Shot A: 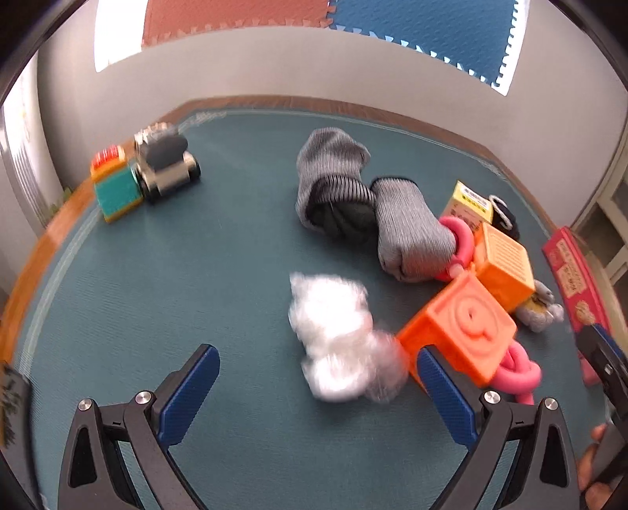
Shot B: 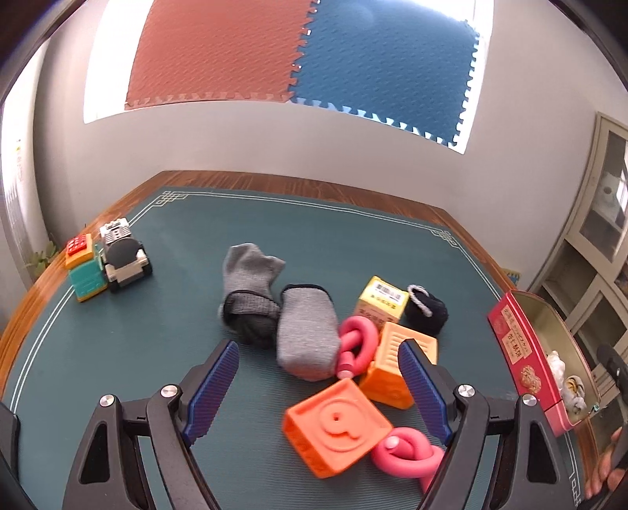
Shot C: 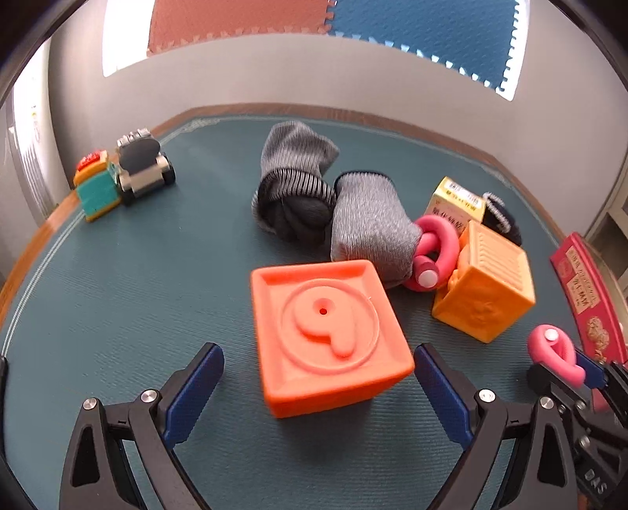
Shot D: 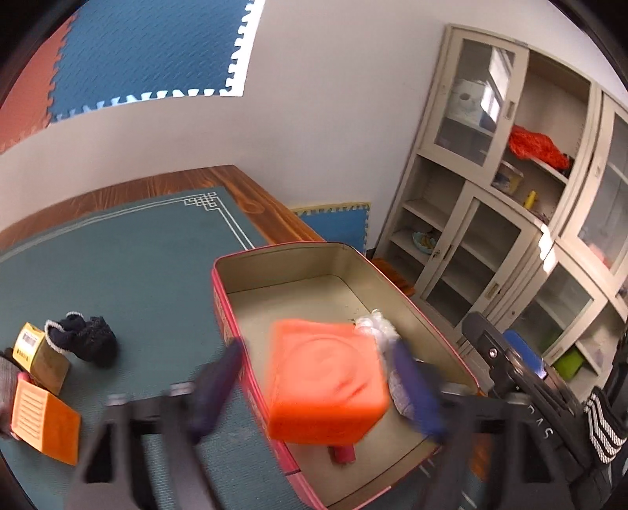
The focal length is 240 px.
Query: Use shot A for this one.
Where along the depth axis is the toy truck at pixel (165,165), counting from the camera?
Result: 0.185m
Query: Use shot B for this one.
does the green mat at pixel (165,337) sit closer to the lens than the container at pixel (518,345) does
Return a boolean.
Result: true
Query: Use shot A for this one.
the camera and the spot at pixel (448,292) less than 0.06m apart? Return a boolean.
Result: false
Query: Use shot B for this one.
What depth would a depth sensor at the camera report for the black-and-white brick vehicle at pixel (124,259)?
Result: 0.217m
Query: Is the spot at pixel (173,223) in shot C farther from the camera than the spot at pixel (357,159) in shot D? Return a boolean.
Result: false
